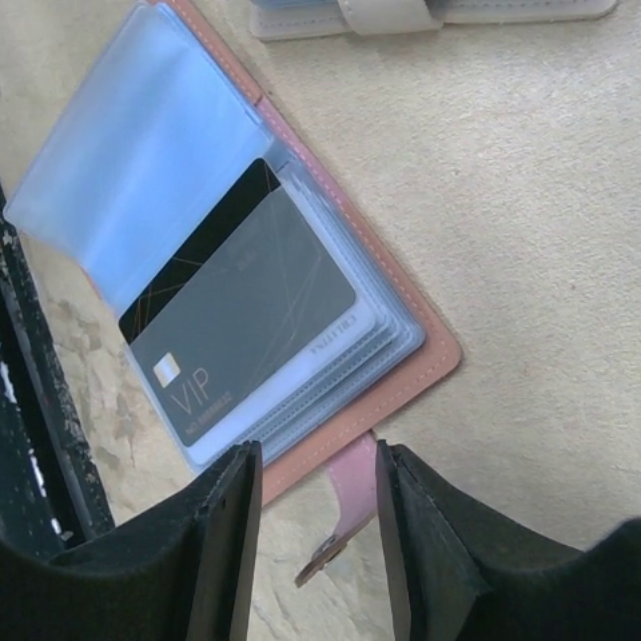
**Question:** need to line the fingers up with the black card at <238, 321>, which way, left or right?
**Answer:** Left

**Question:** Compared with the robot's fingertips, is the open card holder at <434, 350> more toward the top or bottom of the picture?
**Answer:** Top

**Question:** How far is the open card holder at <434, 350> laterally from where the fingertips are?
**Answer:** Right: 3.3 cm

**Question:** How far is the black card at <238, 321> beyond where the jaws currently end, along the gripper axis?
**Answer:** 5.2 cm

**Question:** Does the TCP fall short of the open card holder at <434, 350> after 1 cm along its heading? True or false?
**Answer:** True

